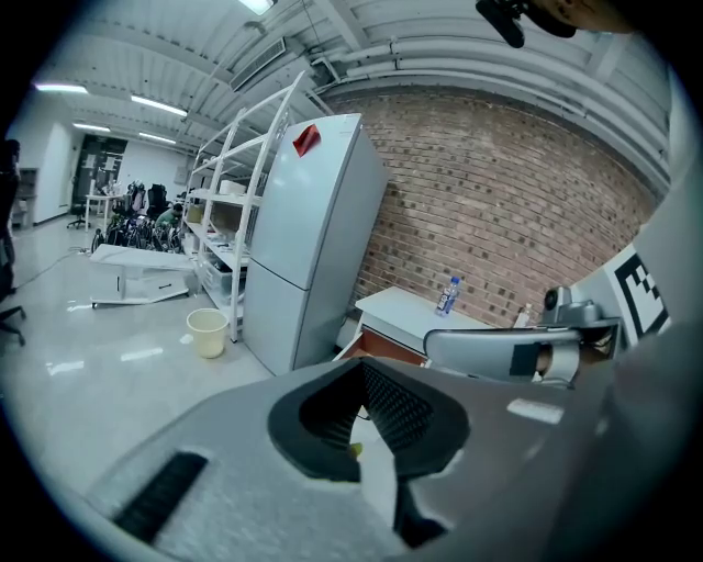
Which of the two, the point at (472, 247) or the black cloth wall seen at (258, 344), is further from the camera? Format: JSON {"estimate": null}
